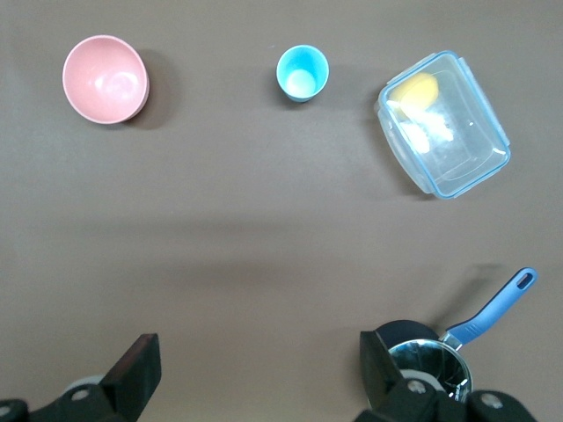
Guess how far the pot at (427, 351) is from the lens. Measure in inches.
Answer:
22.2
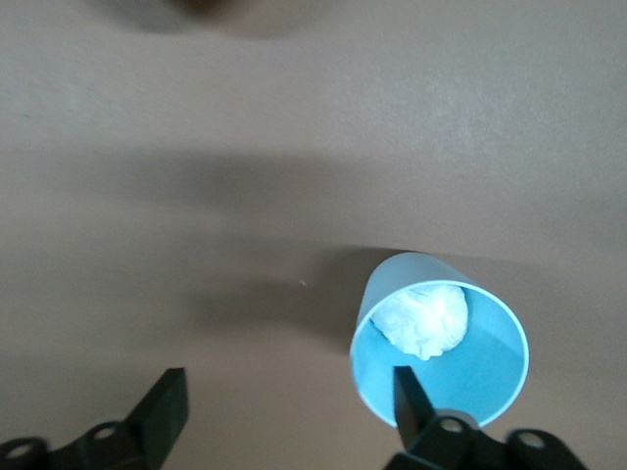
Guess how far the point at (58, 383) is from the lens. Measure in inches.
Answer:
11.2
